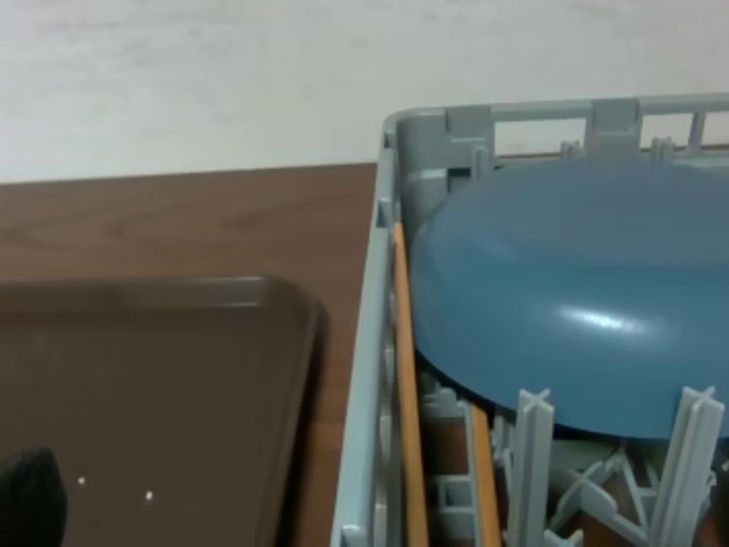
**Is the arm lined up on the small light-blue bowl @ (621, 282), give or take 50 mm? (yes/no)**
no

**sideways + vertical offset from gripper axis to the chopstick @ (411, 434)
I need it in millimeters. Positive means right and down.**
[11, 91]

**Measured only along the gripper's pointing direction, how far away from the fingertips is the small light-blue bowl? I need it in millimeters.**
144

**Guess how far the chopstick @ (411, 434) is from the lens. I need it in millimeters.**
246

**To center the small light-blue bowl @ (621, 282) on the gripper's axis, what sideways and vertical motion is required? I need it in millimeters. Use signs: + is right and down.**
[86, 38]

